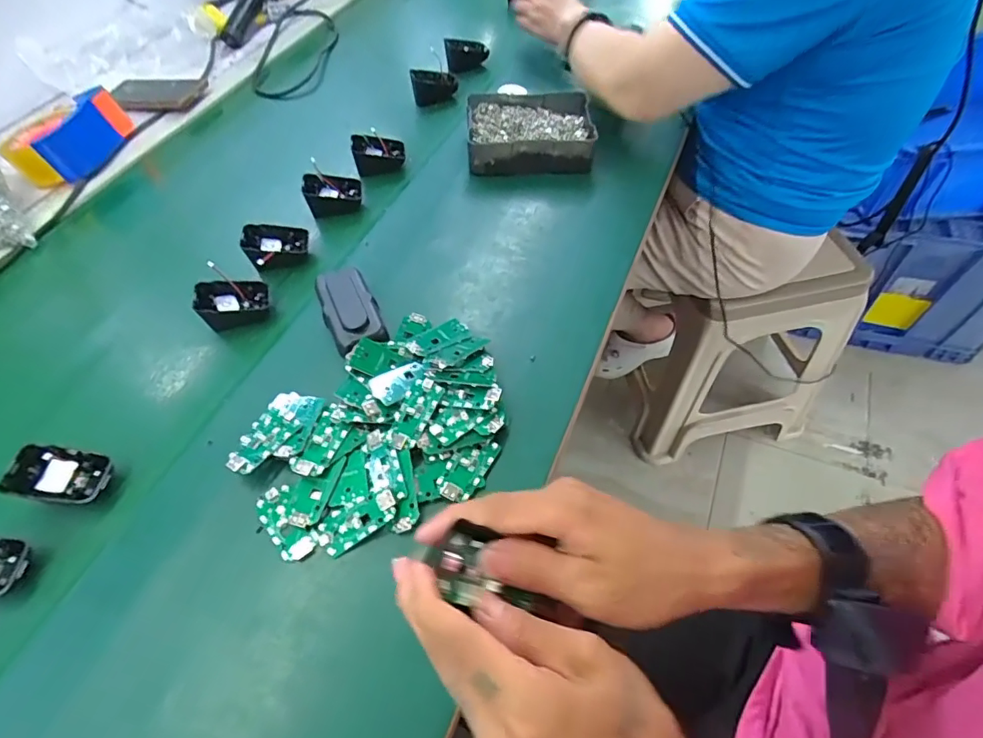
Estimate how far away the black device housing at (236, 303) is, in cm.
52.3
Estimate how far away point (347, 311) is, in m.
0.498
